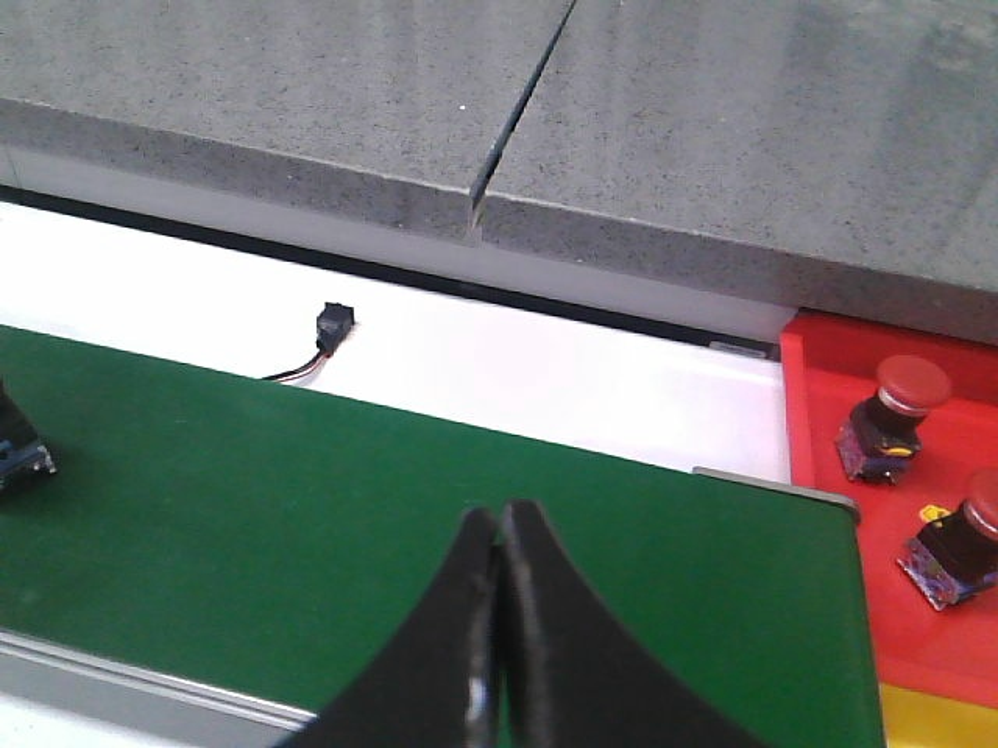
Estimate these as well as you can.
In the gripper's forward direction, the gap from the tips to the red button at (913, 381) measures 29cm.
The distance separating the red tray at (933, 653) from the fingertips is 36cm.
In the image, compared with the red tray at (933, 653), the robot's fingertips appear higher.
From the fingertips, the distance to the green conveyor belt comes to 24cm.
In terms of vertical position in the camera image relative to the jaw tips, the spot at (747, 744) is further down.
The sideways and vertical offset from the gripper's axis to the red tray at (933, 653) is 21cm right and 20cm down.
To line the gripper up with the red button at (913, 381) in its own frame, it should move 22cm right and 9cm down.
